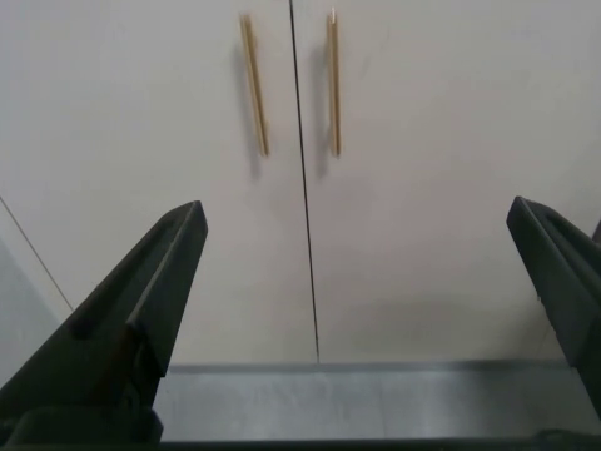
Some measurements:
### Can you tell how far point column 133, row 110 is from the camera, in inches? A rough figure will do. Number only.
18

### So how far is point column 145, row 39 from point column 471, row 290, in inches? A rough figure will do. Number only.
22

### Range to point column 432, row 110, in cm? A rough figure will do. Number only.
44

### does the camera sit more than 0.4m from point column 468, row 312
yes

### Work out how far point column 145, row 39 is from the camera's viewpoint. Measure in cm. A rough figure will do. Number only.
41

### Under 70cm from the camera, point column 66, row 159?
yes

